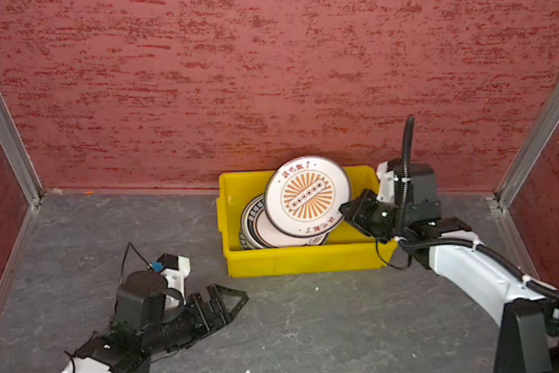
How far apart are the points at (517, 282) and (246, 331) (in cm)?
54.5
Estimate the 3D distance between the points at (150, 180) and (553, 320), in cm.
95.6
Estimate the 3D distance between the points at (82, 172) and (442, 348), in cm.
92.9
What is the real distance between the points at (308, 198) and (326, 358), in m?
0.320
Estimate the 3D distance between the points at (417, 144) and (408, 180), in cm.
46.2
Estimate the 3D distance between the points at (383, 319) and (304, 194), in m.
0.306
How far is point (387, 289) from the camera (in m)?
1.076
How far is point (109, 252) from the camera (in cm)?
112.7
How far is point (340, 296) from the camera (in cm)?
105.7
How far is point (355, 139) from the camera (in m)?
1.156
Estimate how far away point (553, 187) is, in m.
1.113
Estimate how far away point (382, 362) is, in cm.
95.8
